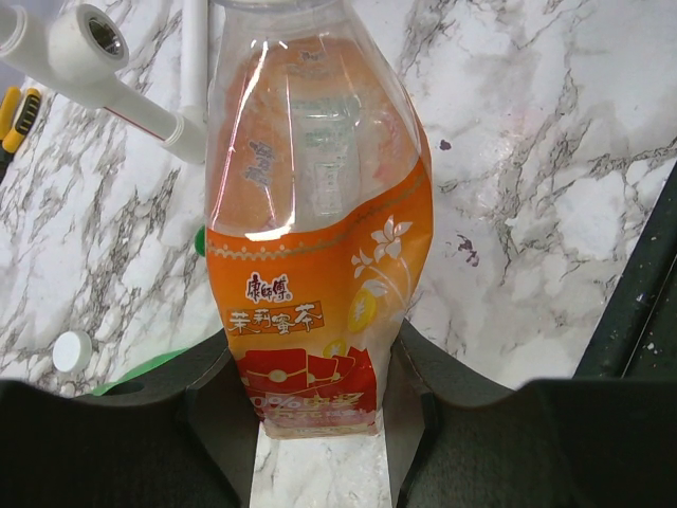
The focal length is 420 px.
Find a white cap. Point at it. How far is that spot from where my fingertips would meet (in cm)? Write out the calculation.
Where the fingertips would meet: at (323, 311), depth ≈ 14.9 cm
White cap: at (71, 351), depth ≈ 39.6 cm
Ahead = object depth − fingertip depth = 39.6 − 14.9 = 24.7 cm
Right of the fingertips ≈ -25.5 cm
Down from the fingertips ≈ 7.1 cm
Distance = √(ahead² + right² + down²) = √(24.7² + (-25.5)² + 7.1²) = 36.2 cm
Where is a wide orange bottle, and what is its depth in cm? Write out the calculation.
Location: (318, 211)
Edge pixels: (206, 219), (432, 219)
Apparent span = 432 − 206 = 226 px
Actual span ≈ 5.2 cm
Depth = focal length × actual span / apparent span = 420 × 5.2 / 226 = 9.7 cm
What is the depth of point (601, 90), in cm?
27.9
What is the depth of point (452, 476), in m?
0.06
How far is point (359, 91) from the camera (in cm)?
9.3
